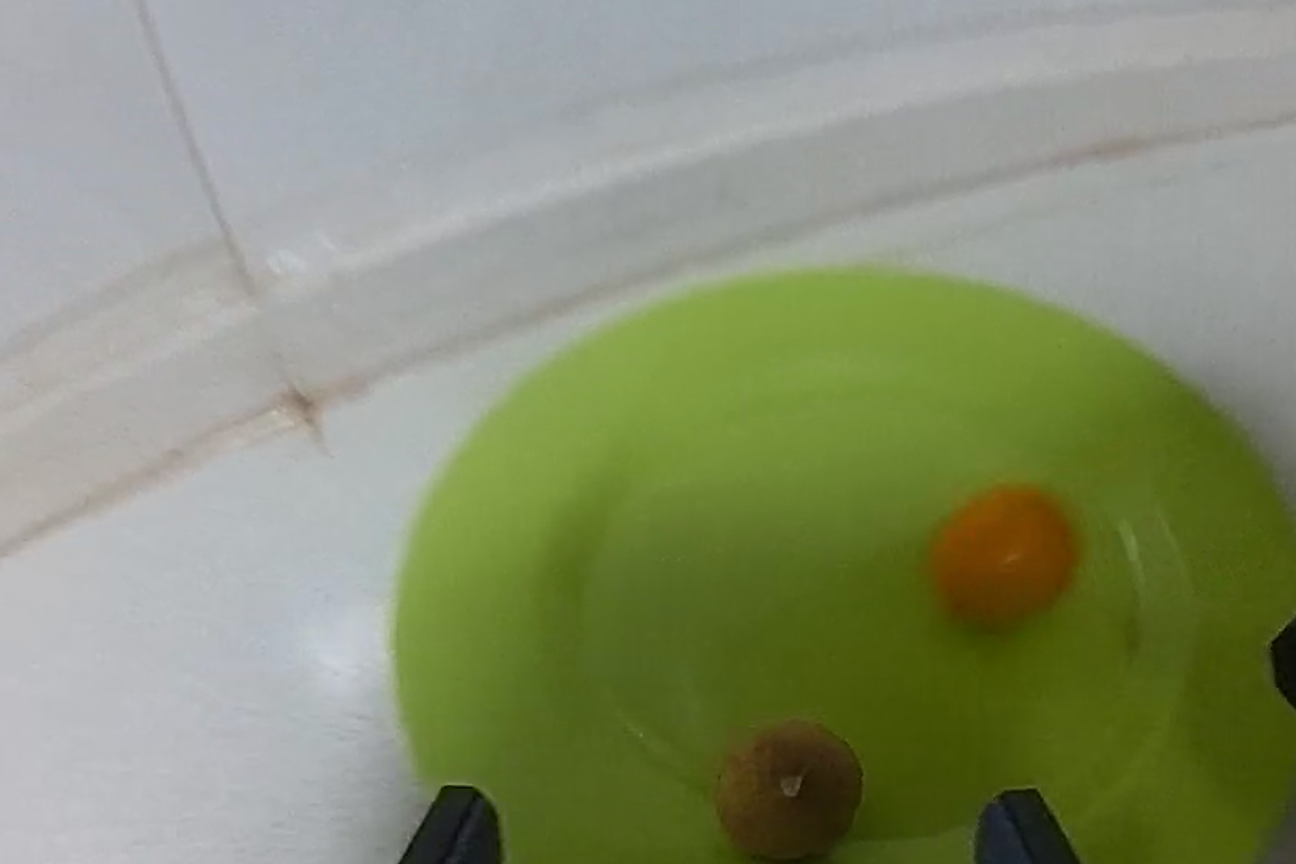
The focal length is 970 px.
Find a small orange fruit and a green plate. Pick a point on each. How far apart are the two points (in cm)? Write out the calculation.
Small orange fruit: at (1003, 551), depth ≈ 20.9 cm
Green plate: at (751, 405), depth ≈ 25.9 cm
Difference across the image ≈ 6.8 cm
Depth difference = 25.9 - 20.9 = 5.0 cm
Straight-line distance = √(difference across the image² + depth difference²) = √(6.8² + 5.0²) = 8.4 cm
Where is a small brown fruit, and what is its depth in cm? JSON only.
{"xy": [786, 790], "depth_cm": 17.7}
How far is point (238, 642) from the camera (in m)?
0.239
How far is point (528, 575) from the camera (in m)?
0.225
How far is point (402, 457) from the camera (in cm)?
27.8
